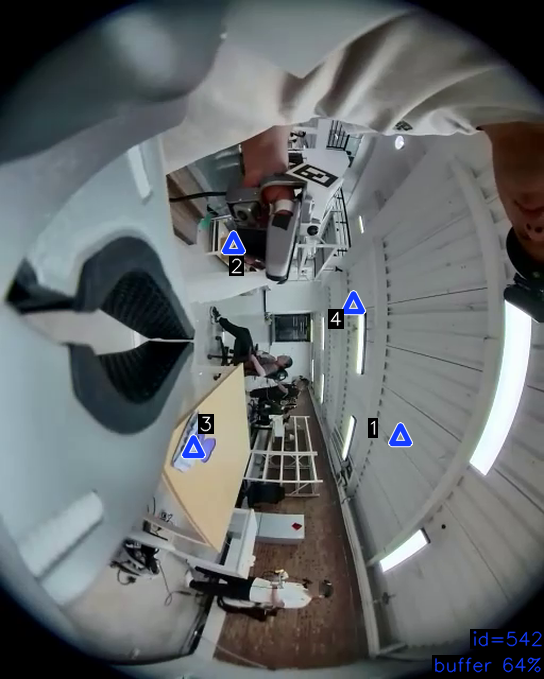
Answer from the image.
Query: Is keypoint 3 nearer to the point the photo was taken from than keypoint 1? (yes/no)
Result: yes
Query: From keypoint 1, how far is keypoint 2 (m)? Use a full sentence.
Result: The straight-line distance between keypoint 1 and keypoint 2 is 3.91 metres.
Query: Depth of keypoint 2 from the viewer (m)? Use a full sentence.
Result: Looking through the camera, keypoint 2 is about 2.08 metres away.
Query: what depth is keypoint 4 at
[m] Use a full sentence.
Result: Keypoint 4 appears at a camera distance of 4.01 metres.
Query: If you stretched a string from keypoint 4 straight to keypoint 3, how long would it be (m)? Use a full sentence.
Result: From keypoint 4 to keypoint 3 it is 4.52 metres.
